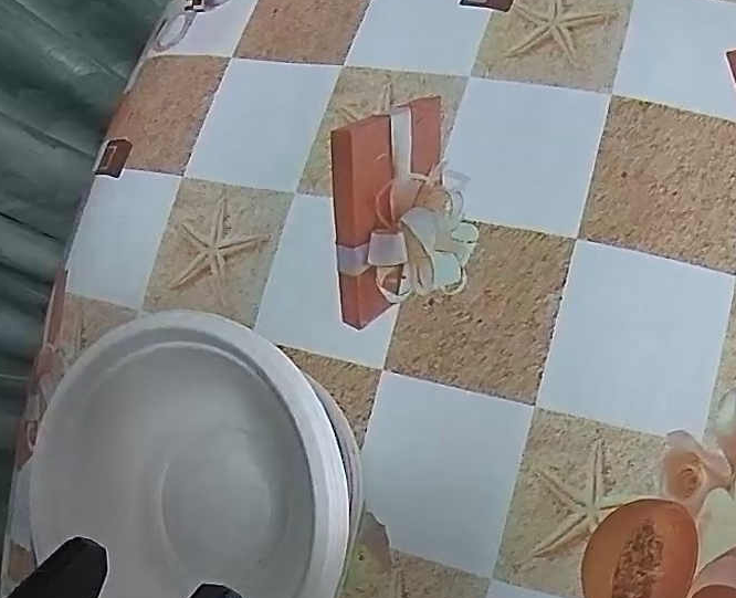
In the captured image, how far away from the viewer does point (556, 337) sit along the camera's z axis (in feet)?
0.812

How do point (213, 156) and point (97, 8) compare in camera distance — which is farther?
point (97, 8)

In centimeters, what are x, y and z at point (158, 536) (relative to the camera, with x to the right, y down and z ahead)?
(-8.8, 9.0, 25.6)

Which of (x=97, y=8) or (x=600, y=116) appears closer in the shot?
(x=600, y=116)

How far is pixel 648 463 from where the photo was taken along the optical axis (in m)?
0.224

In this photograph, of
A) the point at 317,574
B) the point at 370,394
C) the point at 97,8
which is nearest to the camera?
the point at 317,574

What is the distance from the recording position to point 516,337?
252 millimetres

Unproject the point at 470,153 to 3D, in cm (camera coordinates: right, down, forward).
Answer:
(4.0, -6.1, 27.8)

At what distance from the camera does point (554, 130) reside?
0.267 metres

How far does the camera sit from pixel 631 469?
0.225 metres

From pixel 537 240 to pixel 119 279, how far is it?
195 mm

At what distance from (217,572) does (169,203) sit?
16.7cm

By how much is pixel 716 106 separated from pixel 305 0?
0.203 metres

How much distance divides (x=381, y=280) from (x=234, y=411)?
7.8cm

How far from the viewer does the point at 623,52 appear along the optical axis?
0.264 meters

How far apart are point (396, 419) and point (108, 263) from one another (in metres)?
0.166

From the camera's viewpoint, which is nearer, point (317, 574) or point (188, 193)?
point (317, 574)

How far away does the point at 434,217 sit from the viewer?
0.903 feet

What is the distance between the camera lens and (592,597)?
218 mm

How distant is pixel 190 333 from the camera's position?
9.03 inches

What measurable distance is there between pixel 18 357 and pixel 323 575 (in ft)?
1.770

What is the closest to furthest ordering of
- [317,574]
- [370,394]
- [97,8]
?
[317,574], [370,394], [97,8]

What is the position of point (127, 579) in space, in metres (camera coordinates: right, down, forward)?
(-0.099, 0.104, 0.242)
